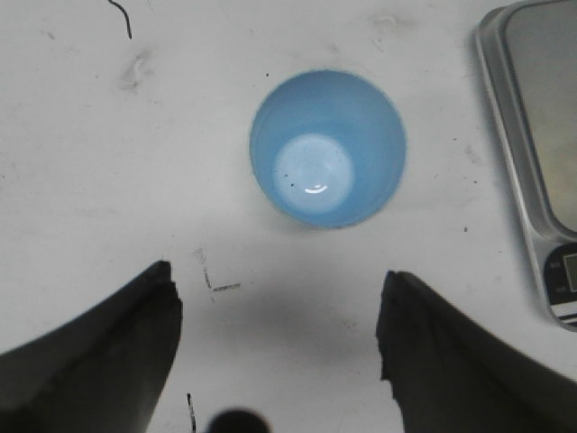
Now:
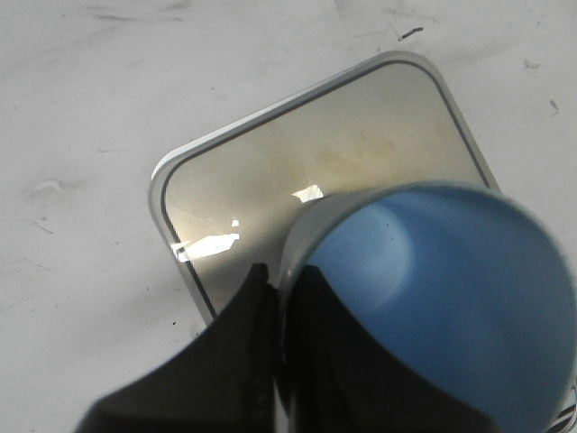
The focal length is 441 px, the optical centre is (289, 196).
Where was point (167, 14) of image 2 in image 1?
out of view
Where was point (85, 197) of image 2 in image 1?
[412, 34]
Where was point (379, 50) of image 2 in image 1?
out of view
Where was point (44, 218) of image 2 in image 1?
[381, 41]
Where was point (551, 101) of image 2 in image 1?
out of view
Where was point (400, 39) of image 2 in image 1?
out of view
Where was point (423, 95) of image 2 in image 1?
out of view
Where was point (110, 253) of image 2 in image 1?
[421, 77]
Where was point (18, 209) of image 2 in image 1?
[364, 30]
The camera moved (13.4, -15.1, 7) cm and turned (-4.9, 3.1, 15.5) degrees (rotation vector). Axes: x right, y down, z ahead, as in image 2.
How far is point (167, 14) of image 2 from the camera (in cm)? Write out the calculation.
Match in image 1: out of view, so can't triangulate
Depth by eye ≈ 23.0 cm
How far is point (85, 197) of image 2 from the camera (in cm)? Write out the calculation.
Match in image 1: (412, 34)
Lens distortion: small
With the camera's turn undone = (412, 34) rotated by (4.9, -3.1, -15.5) degrees = (337, -33)
Disparity in x = 337 - 85 = 252 px
Pixels from centre = 337 - 289 = 48 px
Depth = (focal length × move right - pixels from centre × move ahead) / disparity = (441 × 13.4 - 48 × 7) / 252 = (5909.4 - 336) / 252 = 5573.4 / 252 = 22.1 cm
